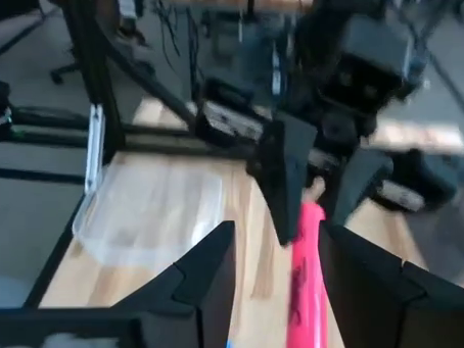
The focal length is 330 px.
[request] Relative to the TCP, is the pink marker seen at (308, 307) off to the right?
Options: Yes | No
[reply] Yes
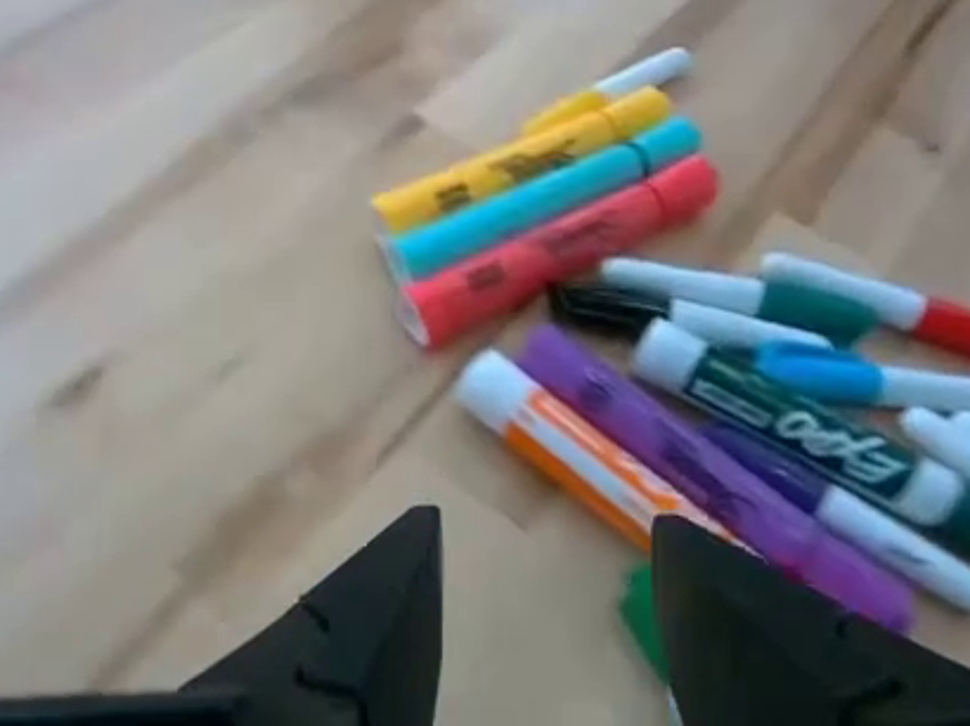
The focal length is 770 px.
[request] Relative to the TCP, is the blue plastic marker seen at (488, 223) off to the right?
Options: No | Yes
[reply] No
